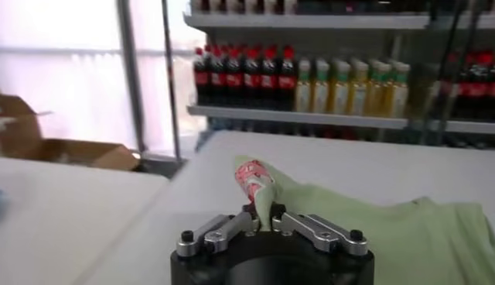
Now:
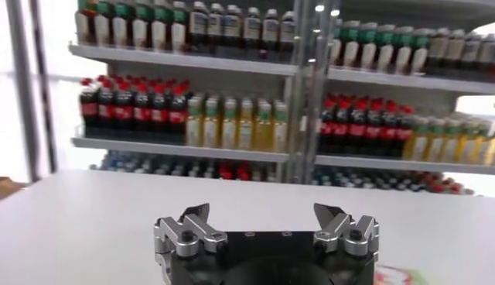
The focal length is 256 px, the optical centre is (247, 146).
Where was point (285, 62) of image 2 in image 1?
[413, 14]
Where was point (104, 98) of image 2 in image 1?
[216, 66]
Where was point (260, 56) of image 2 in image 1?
[381, 10]
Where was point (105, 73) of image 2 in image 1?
[206, 43]
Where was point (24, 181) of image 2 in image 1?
[132, 148]
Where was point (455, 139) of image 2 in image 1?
out of view
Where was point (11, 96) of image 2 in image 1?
[120, 72]
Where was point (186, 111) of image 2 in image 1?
[297, 76]
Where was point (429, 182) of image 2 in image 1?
out of view
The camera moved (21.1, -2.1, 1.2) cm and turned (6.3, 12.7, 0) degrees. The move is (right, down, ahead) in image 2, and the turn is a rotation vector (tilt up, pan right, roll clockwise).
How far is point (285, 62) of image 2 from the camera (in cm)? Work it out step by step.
Same point in image 1: (413, 14)
Lens distortion: small
With the camera's turn undone = (413, 14) rotated by (-6.3, -12.7, 0) degrees = (336, 59)
Shift in x = 336 - 285 = 51 px
Pixels from centre = 336 - 247 = 89 px
Depth = (focal length * move right - pixels from centre * move ahead) / shift = (256 * 21.1 - 89 * 1.2) / 51 = (5401.6 - 106.8) / 51 = 5294.8 / 51 = 103.8 cm
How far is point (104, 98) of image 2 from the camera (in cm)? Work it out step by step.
Same point in image 1: (216, 66)
Lens distortion: small
With the camera's turn undone = (216, 66) rotated by (-6.3, -12.7, 0) degrees = (158, 93)
Shift in x = 158 - 104 = 54 px
Pixels from centre = 158 - 247 = -89 px
Depth = (focal length * move right - pixels from centre * move ahead) / shift = (256 * 21.1 - (-89) * 1.2) / 54 = (5401.6 - (-106.8)) / 54 = 5508.4 / 54 = 102.0 cm
